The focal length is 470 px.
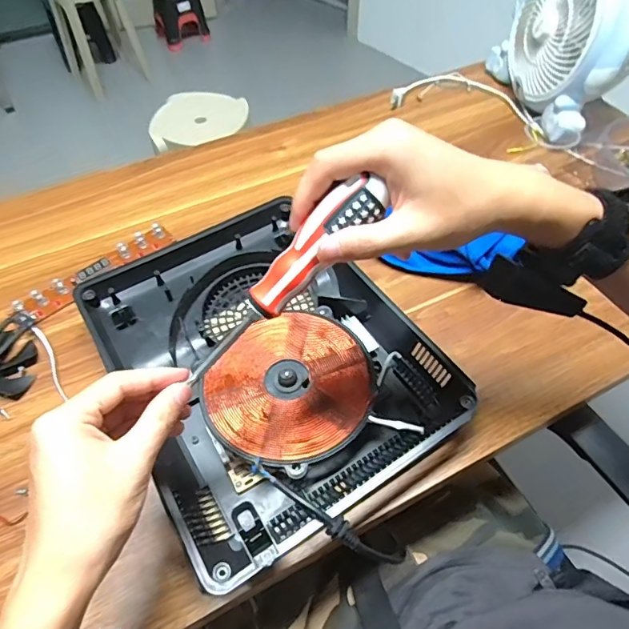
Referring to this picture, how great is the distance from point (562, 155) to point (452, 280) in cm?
34.3

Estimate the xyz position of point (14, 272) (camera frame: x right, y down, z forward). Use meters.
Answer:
(-0.375, -0.053, 0.592)

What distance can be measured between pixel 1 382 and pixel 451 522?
520 millimetres

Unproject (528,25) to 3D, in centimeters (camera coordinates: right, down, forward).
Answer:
(34.3, -46.3, 75.7)

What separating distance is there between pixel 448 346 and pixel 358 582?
0.267 meters

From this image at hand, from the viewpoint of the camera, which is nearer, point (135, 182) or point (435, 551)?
point (435, 551)

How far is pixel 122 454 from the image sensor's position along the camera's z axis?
274 millimetres

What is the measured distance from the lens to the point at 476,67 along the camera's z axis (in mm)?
884

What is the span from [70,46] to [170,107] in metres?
1.387

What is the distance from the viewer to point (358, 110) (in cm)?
80.2

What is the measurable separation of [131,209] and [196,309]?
25.1 centimetres

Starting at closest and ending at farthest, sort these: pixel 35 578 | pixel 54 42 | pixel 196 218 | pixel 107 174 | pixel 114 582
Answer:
pixel 35 578
pixel 114 582
pixel 196 218
pixel 107 174
pixel 54 42

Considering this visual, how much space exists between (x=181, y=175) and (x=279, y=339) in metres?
0.376

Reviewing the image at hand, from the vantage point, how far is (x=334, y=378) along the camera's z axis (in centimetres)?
43.5

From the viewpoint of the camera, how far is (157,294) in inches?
20.53

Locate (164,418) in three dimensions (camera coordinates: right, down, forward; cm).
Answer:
(-9.4, 6.5, 29.5)

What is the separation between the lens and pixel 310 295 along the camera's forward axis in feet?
1.769

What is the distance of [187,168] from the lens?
717 mm

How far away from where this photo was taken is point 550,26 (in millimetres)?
704

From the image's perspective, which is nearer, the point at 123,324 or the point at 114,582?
the point at 114,582

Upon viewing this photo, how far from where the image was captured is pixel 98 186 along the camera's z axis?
27.31 inches

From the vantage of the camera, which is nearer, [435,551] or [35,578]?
[35,578]

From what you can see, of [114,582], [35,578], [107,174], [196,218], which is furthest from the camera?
[107,174]
